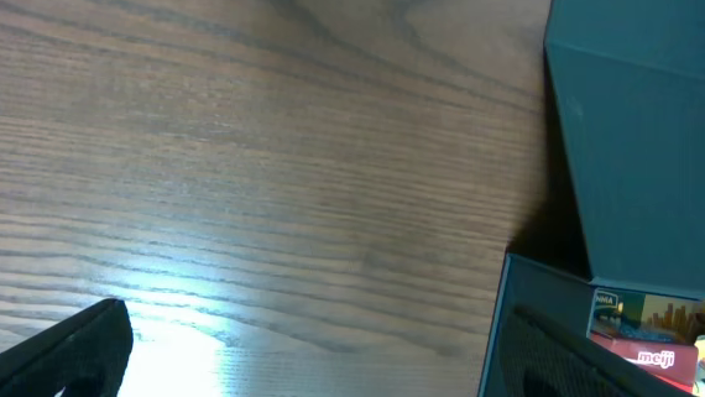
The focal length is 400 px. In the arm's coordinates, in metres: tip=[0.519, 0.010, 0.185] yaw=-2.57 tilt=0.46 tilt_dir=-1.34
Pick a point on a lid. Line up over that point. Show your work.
Lid: pixel (626, 22)
Going straight down, the gripper lands at: (265, 219)
Gap right in the picture: about 0.282 m
Gap up in the picture: about 0.156 m
Picture right, in the arm's axes = (cos(yaw), sin(yaw)) = (cos(-2.57), sin(-2.57)) = (-0.841, -0.541)
Picture up, in the arm's axes = (-sin(yaw), cos(yaw)) = (0.541, -0.841)
Move = gap right * picture right + gap up * picture up = 0.282 * (-0.841, -0.541) + 0.156 * (0.541, -0.841) = (-0.153, -0.284) m
Goal = tip + move = (0.519, 0.010) + (-0.153, -0.284) = (0.366, -0.274) m
Distance to move = sqrt((-0.153)^2 + (-0.284)^2) = 0.323 m
Lined up already (within 0.02 m)? 0.323 >= 0.02, so no
